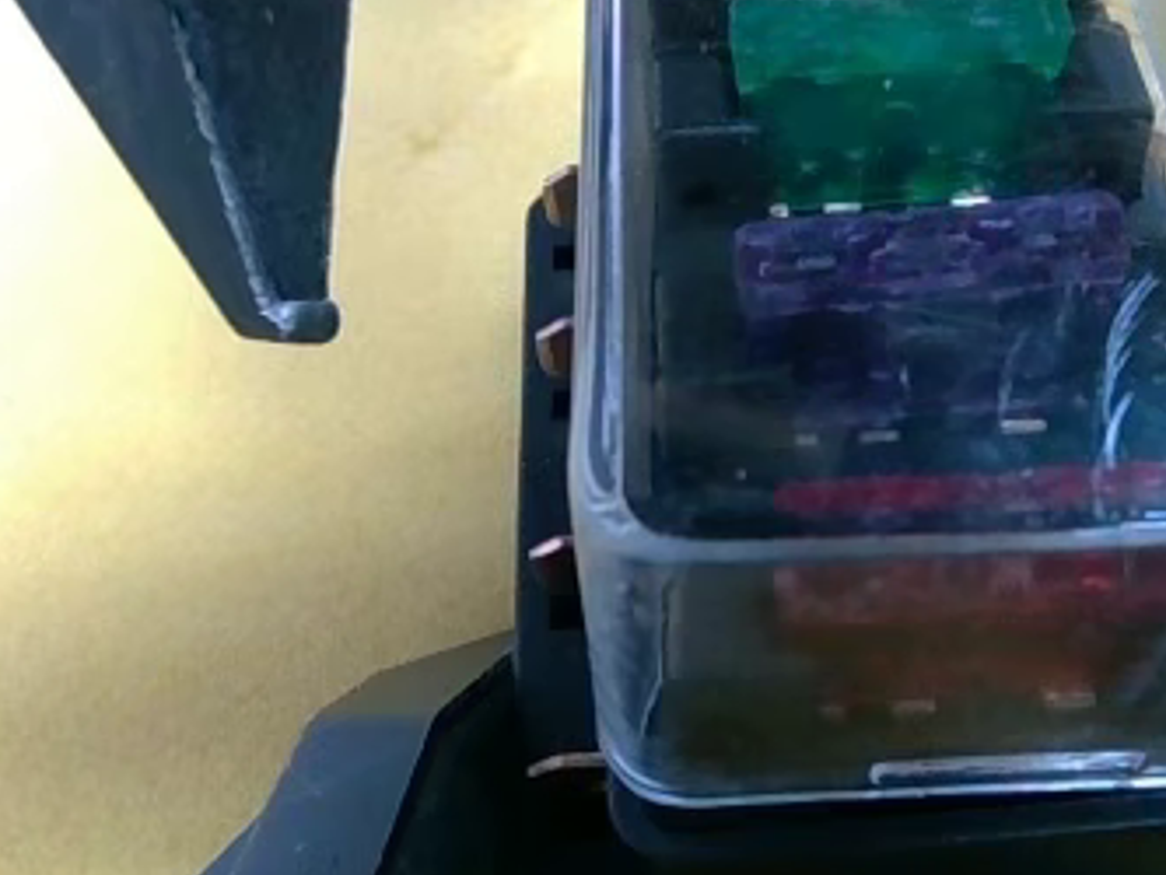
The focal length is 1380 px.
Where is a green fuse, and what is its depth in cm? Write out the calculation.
Location: (887, 96)
Opposite edges: (742, 104), (1050, 92)
Span in pixels = √((1050 − 742)² + (104 − 92)²) = 308 px
Physical span ≈ 2.0 cm
Distance from the camera = focal length × physical span / span in pixels = 1380 × 2.0 / 308 = 9.0 cm
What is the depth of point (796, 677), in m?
0.063
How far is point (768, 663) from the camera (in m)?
0.062
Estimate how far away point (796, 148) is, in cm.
8.4
